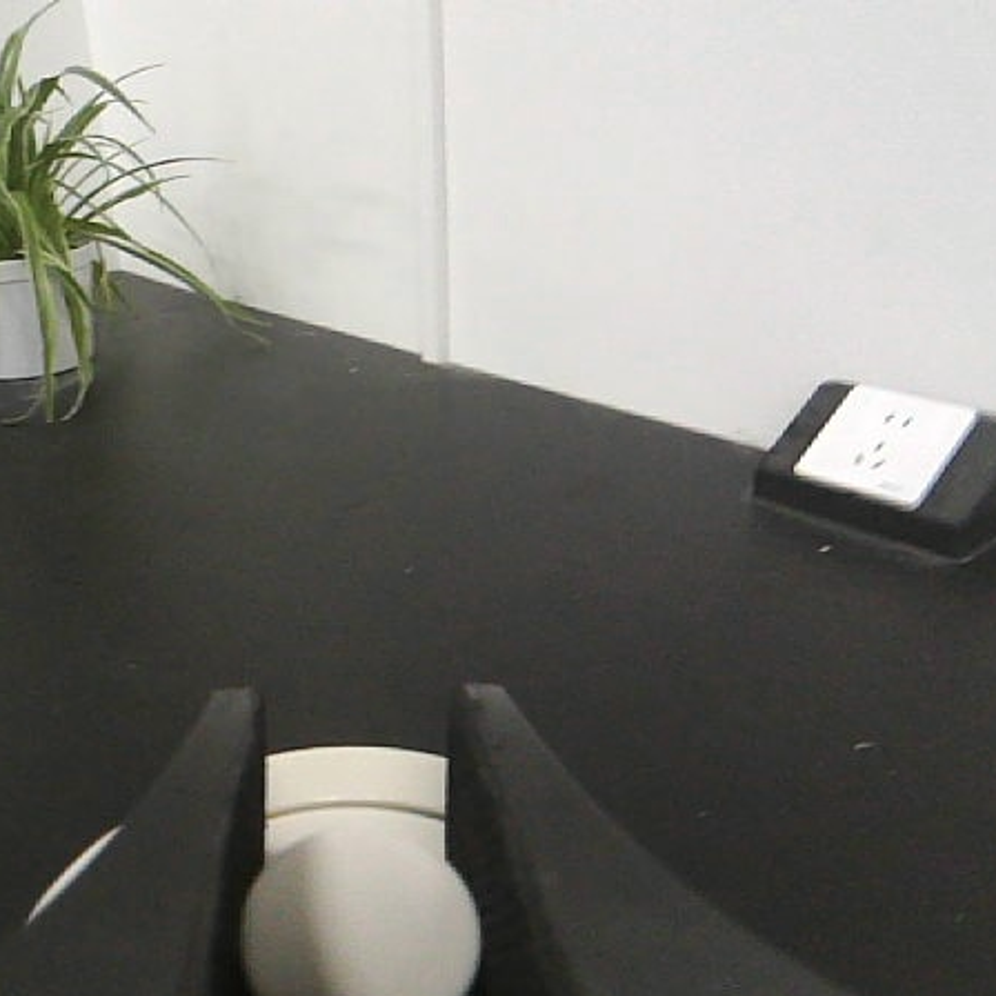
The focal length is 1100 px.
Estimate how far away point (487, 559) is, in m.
0.74
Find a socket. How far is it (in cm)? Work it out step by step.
Location: (890, 443)
Edges: (827, 424), (948, 462)
Span in the image = √((948 - 827)² + (462 - 424)²) = 127 px
Physical span ≈ 8.2 cm
Depth = focal length · physical span / span in the image = 1100 · 8.2 / 127 = 71.0 cm
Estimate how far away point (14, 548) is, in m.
0.80
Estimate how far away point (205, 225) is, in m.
1.48
